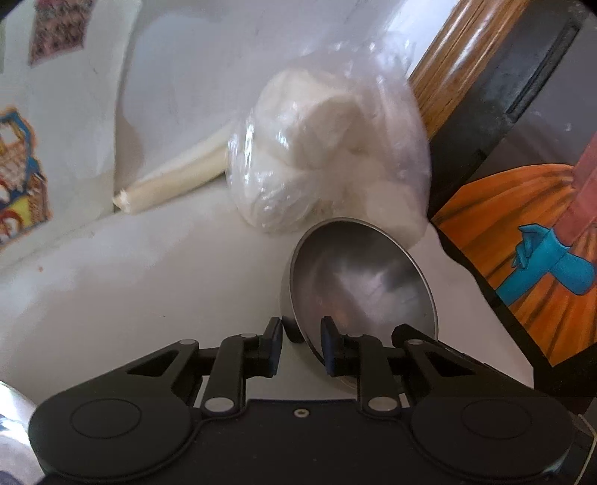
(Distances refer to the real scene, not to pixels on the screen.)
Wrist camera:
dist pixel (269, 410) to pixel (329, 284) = 12.6 cm
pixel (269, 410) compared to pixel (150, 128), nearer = pixel (269, 410)
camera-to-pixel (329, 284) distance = 18.0 cm
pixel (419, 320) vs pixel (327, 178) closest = pixel (419, 320)
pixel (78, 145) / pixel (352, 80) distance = 19.8 cm
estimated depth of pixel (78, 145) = 13.3 cm
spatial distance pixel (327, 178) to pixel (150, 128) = 15.0 cm
